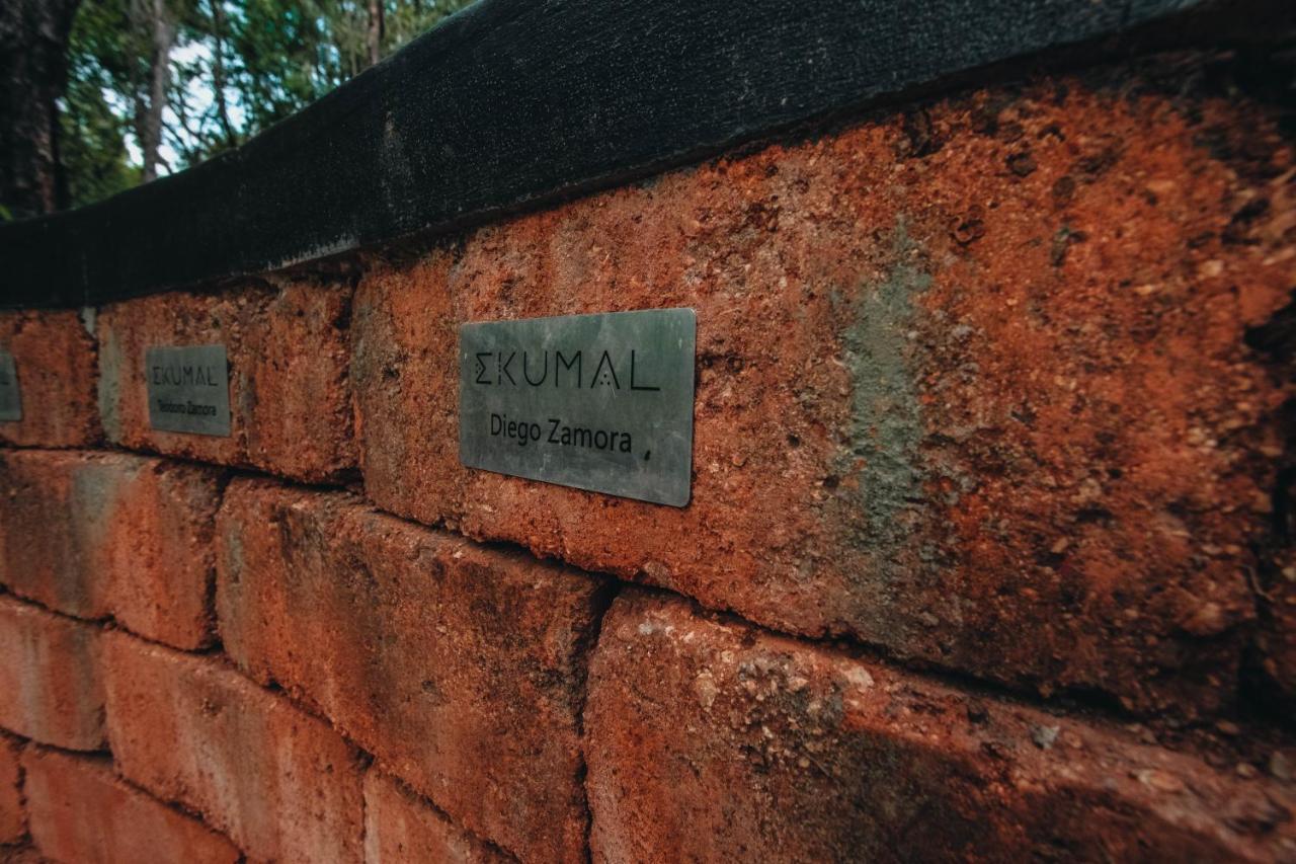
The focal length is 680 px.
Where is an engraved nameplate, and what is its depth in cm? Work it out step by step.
Location: (583, 402)
Edge pixels: (459, 389), (693, 412)
Apparent size = sqrt((693 - 459)**2 + (412 - 389)**2) = 235 px
Physical size ~ 13.6 cm
Distance = focal length * physical size / apparent size = 680 * 13.6 / 235 = 39.4 cm
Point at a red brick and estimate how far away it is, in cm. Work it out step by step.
Location: (419, 652)
Edge pixels: (225, 504), (586, 820)
Apparent size = sqrt((586 - 225)**2 + (820 - 504)**2) = 480 px
Physical size ~ 35.6 cm
Distance = focal length * physical size / apparent size = 680 * 35.6 / 480 = 50.4 cm
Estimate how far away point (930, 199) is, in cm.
30.1
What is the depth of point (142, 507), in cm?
72.1
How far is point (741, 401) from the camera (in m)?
0.349
